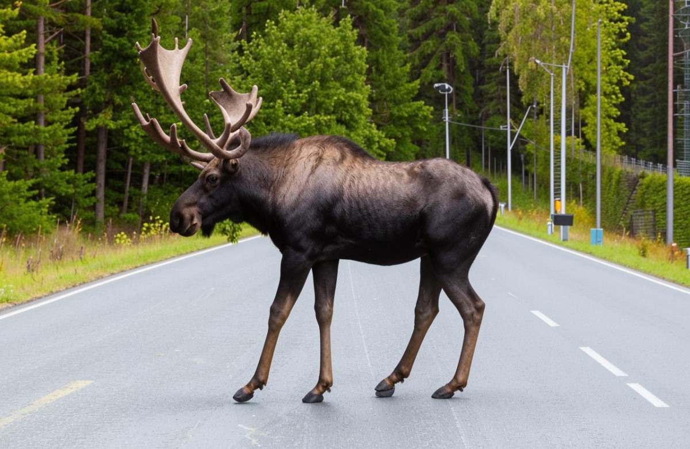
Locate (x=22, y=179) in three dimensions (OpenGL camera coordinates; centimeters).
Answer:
(-911, 126, -2630)

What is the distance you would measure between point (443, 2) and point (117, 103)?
4457cm

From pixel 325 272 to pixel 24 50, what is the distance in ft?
63.9

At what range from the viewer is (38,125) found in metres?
29.5

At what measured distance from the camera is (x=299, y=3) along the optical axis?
191ft

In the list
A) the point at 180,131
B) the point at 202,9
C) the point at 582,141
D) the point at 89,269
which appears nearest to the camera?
the point at 89,269

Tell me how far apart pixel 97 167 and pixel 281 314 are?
33970 mm

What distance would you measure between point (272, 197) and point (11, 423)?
236 centimetres

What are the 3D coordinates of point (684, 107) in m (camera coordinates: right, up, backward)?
(17.09, 5.89, -46.88)

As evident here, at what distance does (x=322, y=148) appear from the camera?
7070 mm

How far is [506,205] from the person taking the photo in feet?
211

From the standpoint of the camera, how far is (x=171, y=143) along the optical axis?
692cm

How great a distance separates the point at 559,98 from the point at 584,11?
6.40 meters

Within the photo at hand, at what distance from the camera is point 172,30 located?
141 feet

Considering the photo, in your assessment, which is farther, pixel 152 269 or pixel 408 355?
pixel 152 269

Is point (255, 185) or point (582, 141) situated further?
point (582, 141)

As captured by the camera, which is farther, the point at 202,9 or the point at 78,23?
the point at 202,9

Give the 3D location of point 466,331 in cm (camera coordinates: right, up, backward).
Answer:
(89, -79, -684)

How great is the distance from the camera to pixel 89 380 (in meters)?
7.60

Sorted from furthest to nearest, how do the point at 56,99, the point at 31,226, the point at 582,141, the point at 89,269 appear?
the point at 582,141 > the point at 56,99 > the point at 31,226 > the point at 89,269

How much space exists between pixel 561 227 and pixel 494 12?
36.7m

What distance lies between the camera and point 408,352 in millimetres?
7055

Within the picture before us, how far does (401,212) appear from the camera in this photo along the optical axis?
6801 mm
